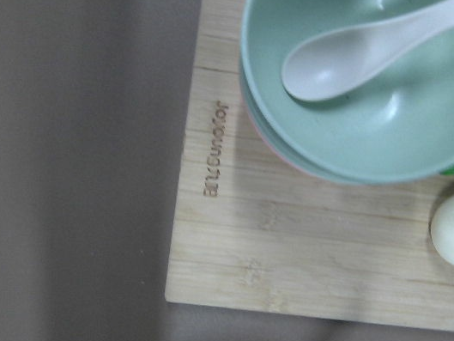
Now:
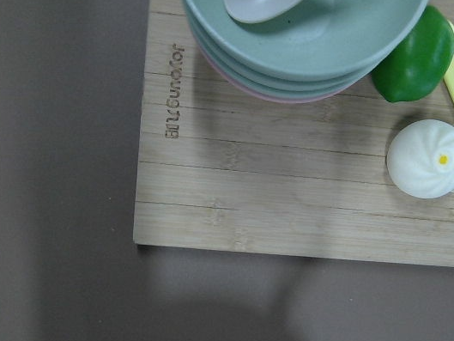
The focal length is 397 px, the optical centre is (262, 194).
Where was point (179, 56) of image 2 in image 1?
[223, 113]
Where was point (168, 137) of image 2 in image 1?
[207, 196]
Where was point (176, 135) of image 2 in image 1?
[215, 193]
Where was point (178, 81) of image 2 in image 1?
[220, 139]
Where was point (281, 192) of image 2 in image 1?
[319, 255]
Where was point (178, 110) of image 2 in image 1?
[218, 168]
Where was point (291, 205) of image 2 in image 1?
[329, 269]
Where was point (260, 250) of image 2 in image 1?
[294, 313]
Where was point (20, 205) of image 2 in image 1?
[50, 255]
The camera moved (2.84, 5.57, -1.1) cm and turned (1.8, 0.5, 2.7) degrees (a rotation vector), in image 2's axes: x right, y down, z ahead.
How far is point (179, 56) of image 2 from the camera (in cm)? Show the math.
Same point in image 1: (223, 113)
Lens distortion: small
Corrected for the turn = (223, 113) rotated by (-1.8, -0.5, -2.7) degrees = (216, 128)
Disparity in y = 128 - 56 = 72 px
Pixels from centre = 128 - 194 = -66 px
Depth = (focal length * move down - pixels from centre * move ahead) / disparity = (397 * 5.57 - (-66) * (-1.1)) / 72 = (2211.29 - 72.6) / 72 = 2138.69 / 72 = 29.7 cm
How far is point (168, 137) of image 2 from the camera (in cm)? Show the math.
Same point in image 1: (207, 196)
Lens distortion: small
Corrected for the turn = (207, 196) rotated by (-1.8, -0.5, -2.7) degrees = (204, 211)
Disparity in y = 211 - 137 = 74 px
Pixels from centre = 211 - 194 = 17 px
Depth = (focal length * move down - pixels from centre * move ahead) / disparity = (397 * 5.57 - 17 * (-1.1)) / 74 = (2211.29 - (-18.7)) / 74 = 2229.99 / 74 = 30.1 cm
